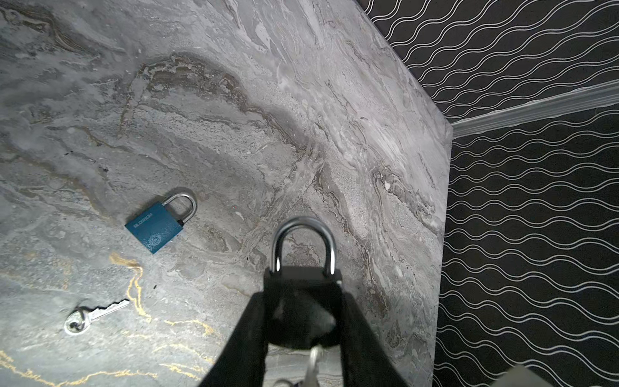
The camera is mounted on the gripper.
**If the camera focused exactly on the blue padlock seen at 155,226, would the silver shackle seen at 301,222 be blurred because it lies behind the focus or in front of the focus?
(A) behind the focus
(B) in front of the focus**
(B)

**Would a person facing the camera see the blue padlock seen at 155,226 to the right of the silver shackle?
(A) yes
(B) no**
(A)

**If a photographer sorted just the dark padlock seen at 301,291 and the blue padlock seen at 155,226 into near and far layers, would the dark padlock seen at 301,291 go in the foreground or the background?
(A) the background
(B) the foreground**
(B)

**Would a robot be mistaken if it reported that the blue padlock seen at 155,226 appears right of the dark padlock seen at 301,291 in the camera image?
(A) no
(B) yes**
(B)

